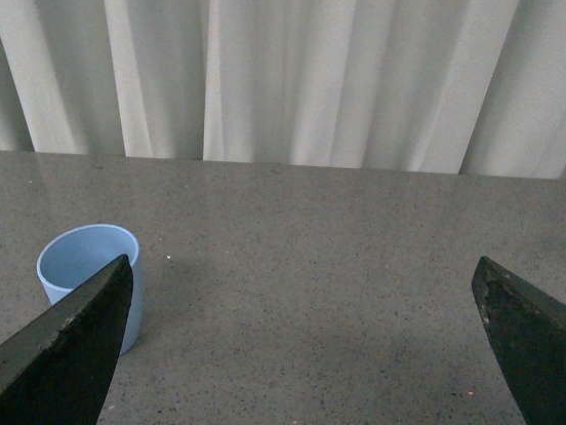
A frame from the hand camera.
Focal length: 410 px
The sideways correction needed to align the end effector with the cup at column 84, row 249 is 166 mm to the left.
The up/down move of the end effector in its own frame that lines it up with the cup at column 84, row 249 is 163 mm down.
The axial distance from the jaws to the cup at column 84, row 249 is 209 mm.
